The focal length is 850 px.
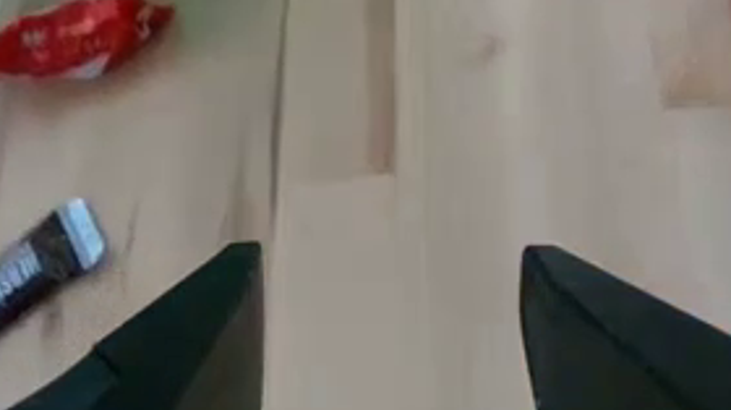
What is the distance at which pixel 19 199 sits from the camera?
32.6 centimetres

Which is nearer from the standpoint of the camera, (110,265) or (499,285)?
(499,285)

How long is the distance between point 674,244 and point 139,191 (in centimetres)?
18.6

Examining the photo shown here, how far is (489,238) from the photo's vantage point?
0.897ft

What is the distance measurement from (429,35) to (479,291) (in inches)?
3.85

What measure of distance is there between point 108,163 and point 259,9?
0.085 m

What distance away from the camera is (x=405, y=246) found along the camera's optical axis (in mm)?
279

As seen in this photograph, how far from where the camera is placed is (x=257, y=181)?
303 mm

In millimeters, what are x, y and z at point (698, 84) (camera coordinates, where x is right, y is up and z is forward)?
(106, 39, 275)

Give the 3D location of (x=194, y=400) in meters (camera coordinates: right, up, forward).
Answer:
(-0.014, -0.016, 0.070)

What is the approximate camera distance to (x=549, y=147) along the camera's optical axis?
280 millimetres

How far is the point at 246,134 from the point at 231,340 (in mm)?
235

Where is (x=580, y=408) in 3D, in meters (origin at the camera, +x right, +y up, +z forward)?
(0.022, -0.021, 0.090)

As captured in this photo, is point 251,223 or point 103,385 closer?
point 103,385

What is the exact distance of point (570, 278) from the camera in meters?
0.097

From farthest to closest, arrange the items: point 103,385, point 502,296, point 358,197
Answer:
1. point 358,197
2. point 502,296
3. point 103,385

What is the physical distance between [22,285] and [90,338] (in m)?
0.033

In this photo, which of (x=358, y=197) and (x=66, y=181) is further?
(x=66, y=181)

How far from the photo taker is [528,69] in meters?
0.292

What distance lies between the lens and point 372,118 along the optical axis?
300mm

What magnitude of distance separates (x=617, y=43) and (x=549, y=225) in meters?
0.069

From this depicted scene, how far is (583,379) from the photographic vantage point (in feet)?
0.292

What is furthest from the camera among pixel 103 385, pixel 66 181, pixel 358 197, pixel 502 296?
pixel 66 181
